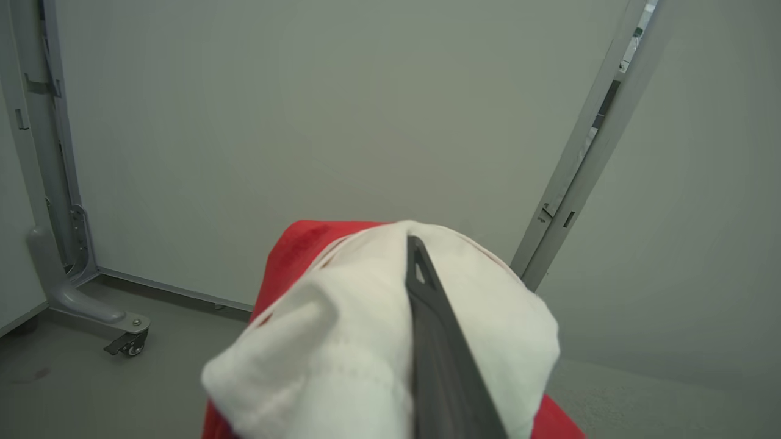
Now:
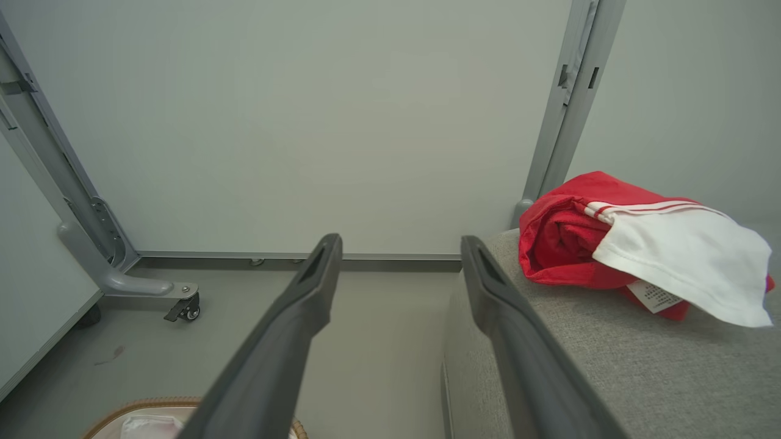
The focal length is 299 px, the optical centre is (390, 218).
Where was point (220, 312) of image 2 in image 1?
[164, 354]
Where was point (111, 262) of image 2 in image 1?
[68, 271]
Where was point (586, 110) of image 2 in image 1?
[559, 243]
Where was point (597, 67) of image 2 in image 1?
[572, 211]
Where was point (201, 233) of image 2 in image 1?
[171, 265]
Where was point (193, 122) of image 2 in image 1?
[202, 165]
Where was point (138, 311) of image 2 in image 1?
[78, 331]
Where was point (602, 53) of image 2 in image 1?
[579, 202]
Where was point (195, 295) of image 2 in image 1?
[144, 331]
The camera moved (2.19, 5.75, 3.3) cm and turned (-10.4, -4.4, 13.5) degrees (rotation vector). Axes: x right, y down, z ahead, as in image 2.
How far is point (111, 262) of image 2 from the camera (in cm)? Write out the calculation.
Same point in image 1: (68, 271)
Lens distortion: too large to triangulate
Depth ~ 68.4 cm
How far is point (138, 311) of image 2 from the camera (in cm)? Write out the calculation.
Same point in image 1: (78, 331)
Lens distortion: too large to triangulate
Depth ~ 69.0 cm
